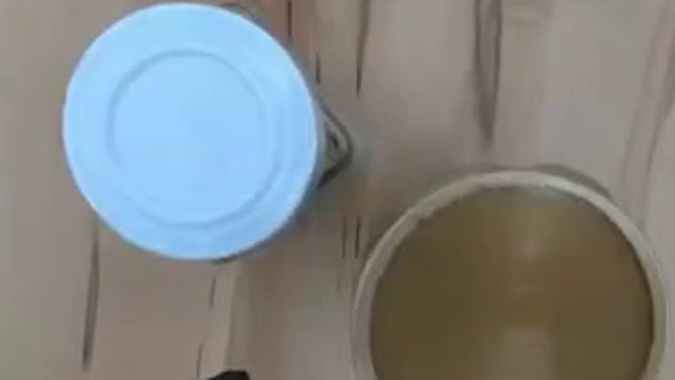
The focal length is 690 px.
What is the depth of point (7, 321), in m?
0.237
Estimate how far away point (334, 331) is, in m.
0.241
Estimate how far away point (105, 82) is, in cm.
11.8
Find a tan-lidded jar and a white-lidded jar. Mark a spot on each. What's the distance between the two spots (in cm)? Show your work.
Tan-lidded jar: at (509, 319), depth ≈ 12.6 cm
White-lidded jar: at (189, 131), depth ≈ 12.0 cm
Offset in the image plane ≈ 6.5 cm
Depth offset = 12.6 − 12.0 = 0.6 cm
Straight-line distance = √(offset in the image plane² + depth offset²) = √(6.5² + 0.6²) = 6.5 cm
